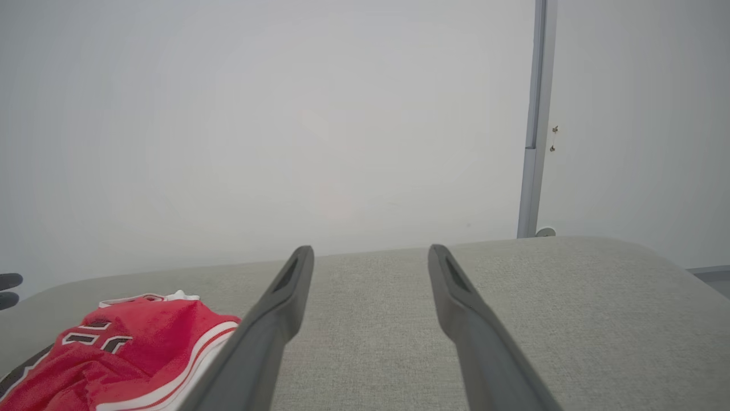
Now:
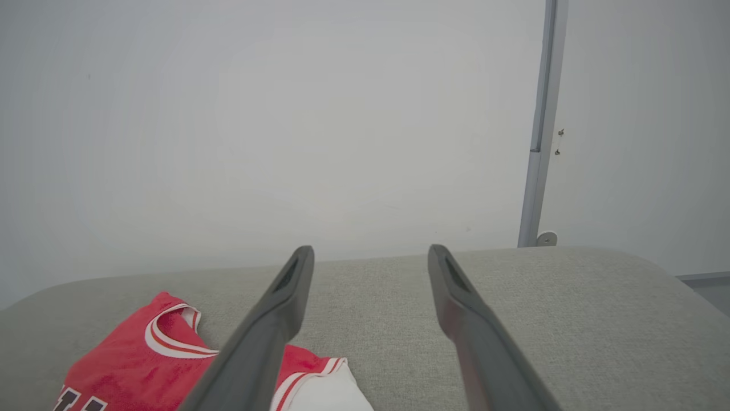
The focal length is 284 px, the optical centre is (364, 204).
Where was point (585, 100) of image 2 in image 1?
[577, 98]
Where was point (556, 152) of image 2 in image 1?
[551, 148]
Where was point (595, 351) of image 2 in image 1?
[594, 324]
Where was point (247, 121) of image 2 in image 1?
[252, 120]
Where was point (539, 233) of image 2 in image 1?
[538, 228]
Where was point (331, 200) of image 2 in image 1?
[333, 196]
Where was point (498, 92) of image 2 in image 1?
[493, 89]
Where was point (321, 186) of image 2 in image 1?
[323, 183]
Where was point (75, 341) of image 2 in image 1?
hidden
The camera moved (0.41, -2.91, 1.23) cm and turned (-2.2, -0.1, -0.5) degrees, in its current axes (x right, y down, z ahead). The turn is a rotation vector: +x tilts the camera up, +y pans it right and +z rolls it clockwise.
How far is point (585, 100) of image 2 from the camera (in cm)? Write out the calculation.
Same point in image 1: (577, 98)
Lens distortion: small
Without the rotation = (577, 98) rotated by (2.2, 0.1, 0.5) degrees = (582, 87)
Parallax in y = 87 - 100 = -13 px
Pixels from centre = 87 - 204 = -117 px
Depth = (focal length × move down - pixels from centre × move ahead) / parallax = (284 × (-2.91) - (-117) × 1.23) / (-13) = (-826.44 - (-143.91)) / (-13) = -682.53 / (-13) = 52.5 cm
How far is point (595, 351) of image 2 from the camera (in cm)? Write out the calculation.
Same point in image 1: (594, 324)
Lens distortion: small
Without the rotation = (594, 324) rotated by (2.2, 0.1, 0.5) degrees = (590, 313)
Parallax in y = 313 - 351 = -38 px
Pixels from centre = 313 - 204 = 109 px
Depth = (focal length × move down - pixels from centre × move ahead) / parallax = (284 × (-2.91) - 109 × 1.23) / (-38) = (-826.44 - 134.07) / (-38) = -960.51 / (-38) = 25.3 cm
